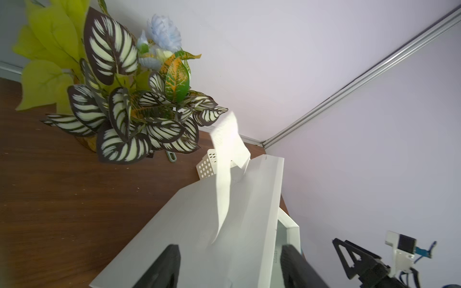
the plant depth value: 7.5 inches
jaw alignment to the plant: 4.9 inches left; 2.2 inches up
